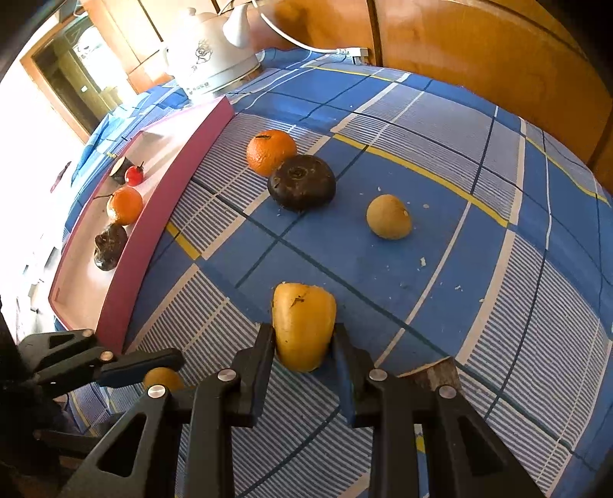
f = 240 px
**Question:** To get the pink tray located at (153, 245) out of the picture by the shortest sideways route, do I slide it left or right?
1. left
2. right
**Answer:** 1. left

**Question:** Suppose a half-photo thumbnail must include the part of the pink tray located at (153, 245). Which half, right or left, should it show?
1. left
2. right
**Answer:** 1. left

